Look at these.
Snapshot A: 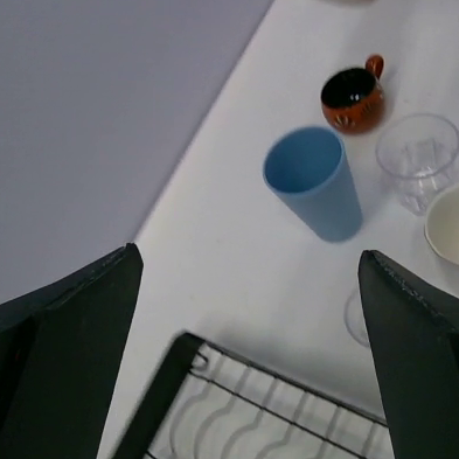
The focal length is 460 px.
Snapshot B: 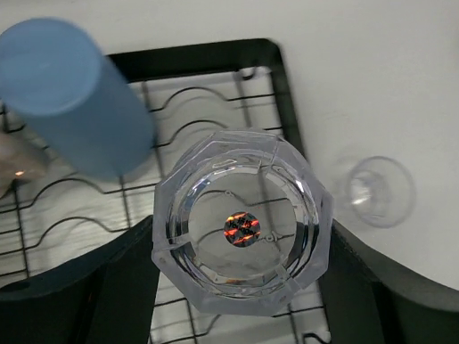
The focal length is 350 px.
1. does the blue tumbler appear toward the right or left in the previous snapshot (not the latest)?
right
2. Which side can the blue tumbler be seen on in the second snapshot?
left
